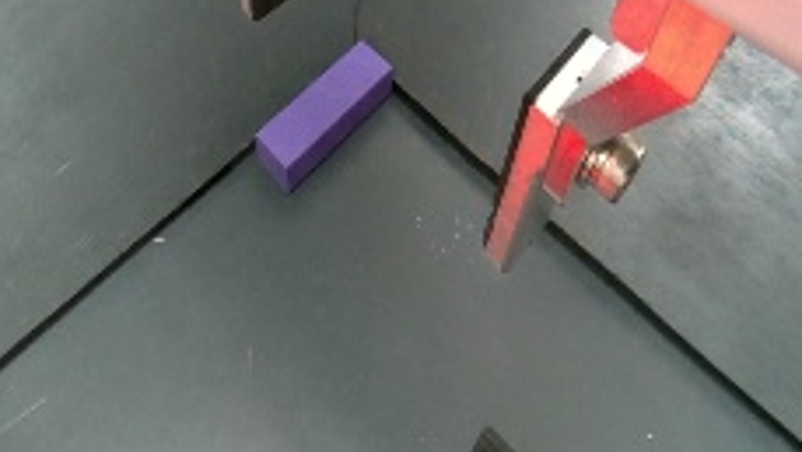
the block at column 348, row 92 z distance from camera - 14.8 inches
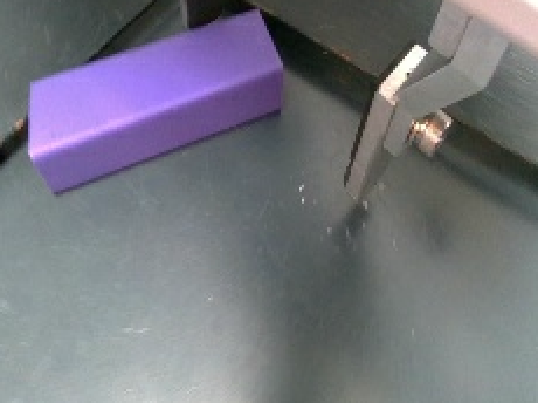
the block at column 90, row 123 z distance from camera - 5.5 inches
